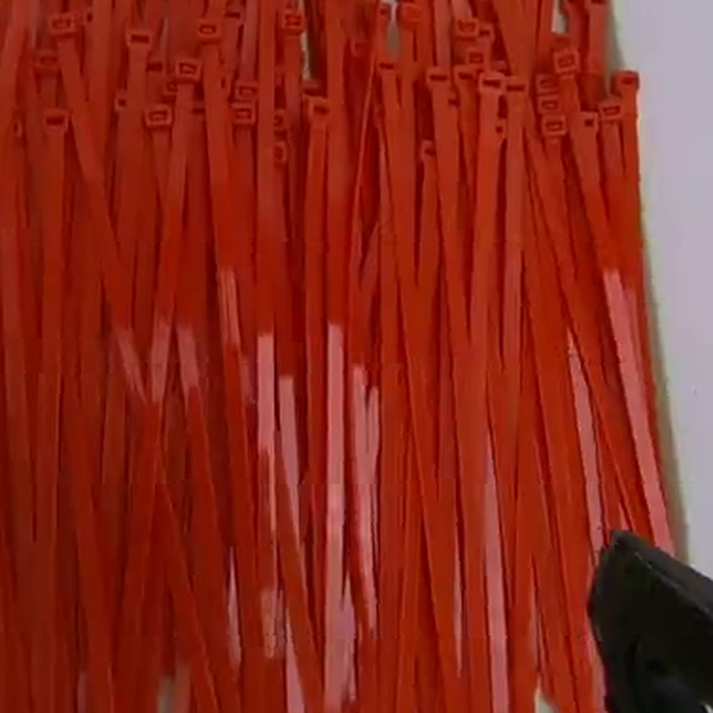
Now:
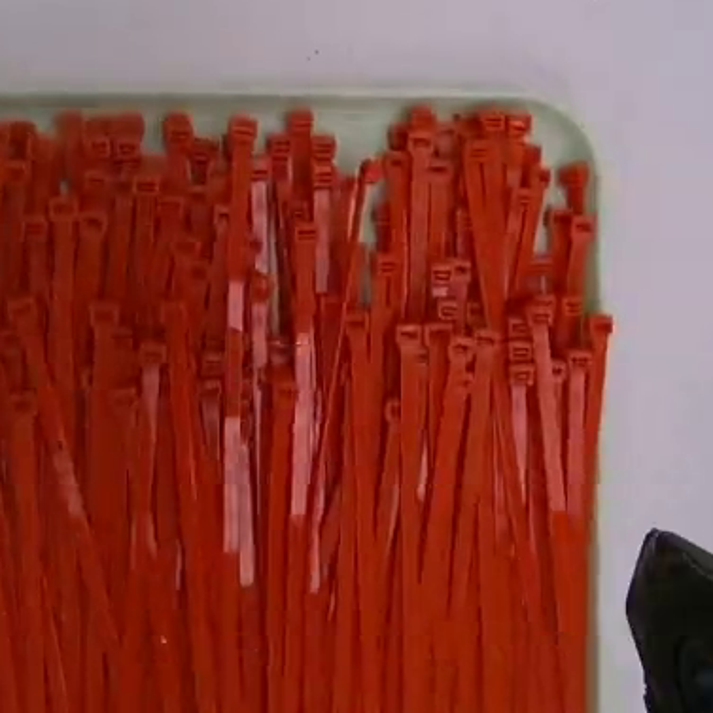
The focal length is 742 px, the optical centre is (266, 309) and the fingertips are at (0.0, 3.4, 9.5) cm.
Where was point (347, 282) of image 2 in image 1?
[374, 37]
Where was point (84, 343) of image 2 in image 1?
[118, 67]
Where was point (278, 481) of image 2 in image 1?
[314, 208]
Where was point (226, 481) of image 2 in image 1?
[259, 195]
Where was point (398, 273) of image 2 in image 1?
[423, 28]
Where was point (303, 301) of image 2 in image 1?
[333, 43]
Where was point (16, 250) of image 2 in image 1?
out of view
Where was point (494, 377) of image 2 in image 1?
[526, 126]
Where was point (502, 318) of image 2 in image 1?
[528, 75]
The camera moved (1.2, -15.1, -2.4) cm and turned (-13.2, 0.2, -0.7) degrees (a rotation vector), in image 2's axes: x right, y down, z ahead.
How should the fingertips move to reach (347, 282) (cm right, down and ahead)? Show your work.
In image 1: (374, 37)
Lens distortion: small
With the camera's turn undone = (374, 37) rotated by (13.2, -0.2, 0.7) degrees = (389, -177)
Disparity in y = -177 - 282 = -459 px
Pixels from centre = -177 - 309 = -486 px
Depth = (focal length * move down - pixels from centre * move ahead) / disparity = (742 * (-15.1) - (-486) * (-2.4)) / (-459) = (-11204.2 - 1166.4) / (-459) = -12370.6 / (-459) = 27.0 cm
Right of the camera = (x - centre x) * depth / focal length = (347 - 266) * 27.0 / 742 = 2.9 cm
Down from the camera = (y - centre y) * depth / focal length = (282 - 309) * 27.0 / 742 = -1.0 cm
From the fingertips = (right, down, depth) - fingertips = (2.9, -1.0, 27.0) - (0.0, 3.4, 9.5) = (2.9, -4.4, 17.5) cm
Between the fingers? no
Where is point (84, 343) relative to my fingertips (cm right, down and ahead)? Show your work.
In image 1: (118, 67)
Lens distortion: small
With the camera's turn undone = (118, 67) rotated by (13.2, -0.2, 0.7) degrees = (103, -144)
Disparity in y = -144 - 343 = -487 px
Pixels from centre = -144 - 309 = -453 px
Depth = (focal length * move down - pixels from centre * move ahead) / disparity = (742 * (-15.1) - (-453) * (-2.4)) / (-487) = (-11204.2 - 1087.2) / (-487) = -12291.4 / (-487) = 25.2 cm
Right of the camera = (x - centre x) * depth / focal length = (84 - 266) * 25.2 / 742 = -6.2 cm
Down from the camera = (y - centre y) * depth / focal length = (343 - 309) * 25.2 / 742 = 1.2 cm
From the fingertips = (right, down, depth) - fingertips = (-6.2, 1.2, 25.2) - (0.0, 3.4, 9.5) = (-6.2, -2.2, 15.7) cm
Between the fingers? no
